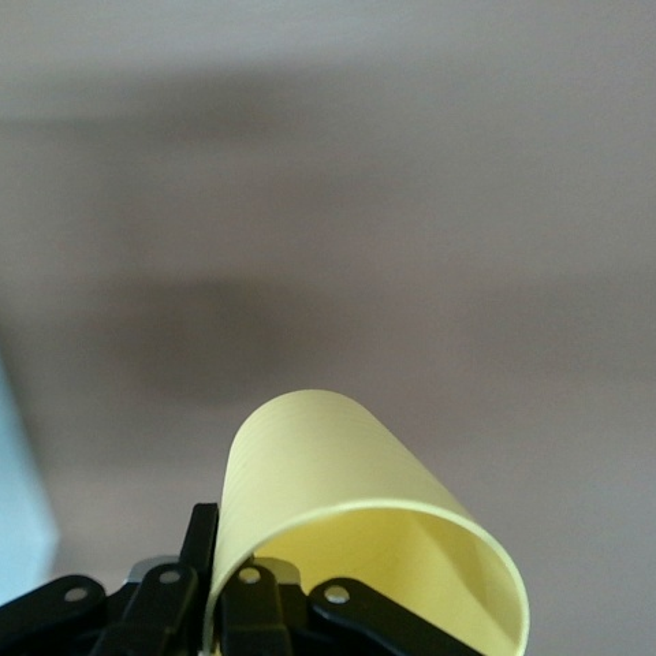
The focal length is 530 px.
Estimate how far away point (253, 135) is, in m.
0.251
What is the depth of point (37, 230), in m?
0.274
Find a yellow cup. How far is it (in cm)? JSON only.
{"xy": [325, 495], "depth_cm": 11.7}
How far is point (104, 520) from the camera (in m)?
0.395
